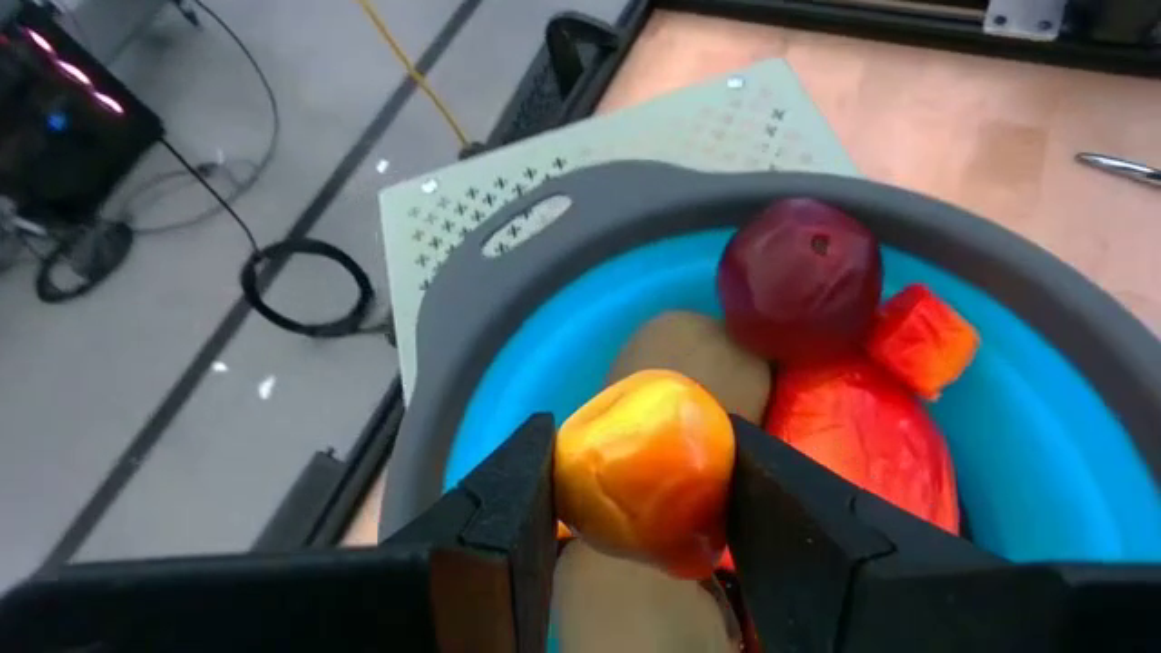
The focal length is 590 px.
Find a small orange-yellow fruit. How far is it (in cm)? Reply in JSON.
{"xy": [646, 467], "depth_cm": 8.3}
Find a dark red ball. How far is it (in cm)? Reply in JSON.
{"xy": [800, 274], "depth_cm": 15.6}
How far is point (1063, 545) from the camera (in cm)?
15.6
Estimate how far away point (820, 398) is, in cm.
17.3
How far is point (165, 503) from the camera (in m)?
1.390
